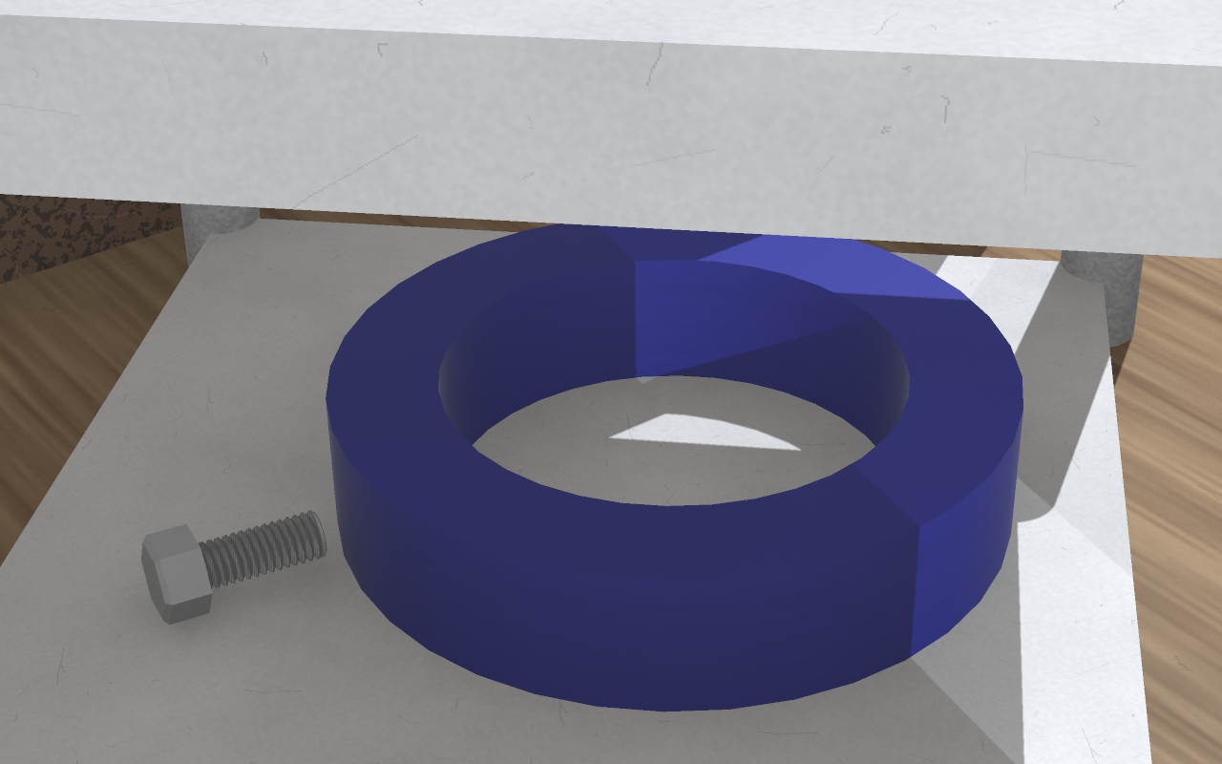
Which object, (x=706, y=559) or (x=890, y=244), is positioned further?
(x=890, y=244)

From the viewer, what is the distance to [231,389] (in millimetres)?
400

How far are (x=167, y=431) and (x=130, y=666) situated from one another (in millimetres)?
66

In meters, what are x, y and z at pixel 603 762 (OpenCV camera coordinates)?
(-0.001, 0.054, 0.312)

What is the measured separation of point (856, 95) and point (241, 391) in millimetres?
260

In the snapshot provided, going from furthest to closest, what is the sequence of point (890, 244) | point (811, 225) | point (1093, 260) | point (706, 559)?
point (890, 244) > point (1093, 260) > point (706, 559) > point (811, 225)

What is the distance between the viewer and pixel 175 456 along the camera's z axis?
381mm

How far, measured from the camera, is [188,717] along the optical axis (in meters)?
0.322

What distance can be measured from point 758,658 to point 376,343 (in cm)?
9.0

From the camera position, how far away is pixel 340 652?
0.334 m

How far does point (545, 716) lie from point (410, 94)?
177 millimetres

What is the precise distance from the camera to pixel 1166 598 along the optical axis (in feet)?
1.204

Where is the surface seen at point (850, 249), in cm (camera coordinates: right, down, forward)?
(4.2, -2.3, 39.1)

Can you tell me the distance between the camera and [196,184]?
0.540ft

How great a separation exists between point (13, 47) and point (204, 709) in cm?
17.9

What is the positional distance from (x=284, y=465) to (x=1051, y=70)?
9.68 inches

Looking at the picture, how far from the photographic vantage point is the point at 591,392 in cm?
39.7

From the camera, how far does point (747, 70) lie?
0.504 ft

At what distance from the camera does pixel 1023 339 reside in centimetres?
41.1

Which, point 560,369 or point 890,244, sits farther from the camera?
point 890,244

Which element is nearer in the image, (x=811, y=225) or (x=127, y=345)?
(x=811, y=225)

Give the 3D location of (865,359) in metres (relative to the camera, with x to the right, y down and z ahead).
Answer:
(0.043, -0.004, 0.377)

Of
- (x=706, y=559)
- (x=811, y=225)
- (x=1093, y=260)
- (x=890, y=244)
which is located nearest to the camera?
(x=811, y=225)
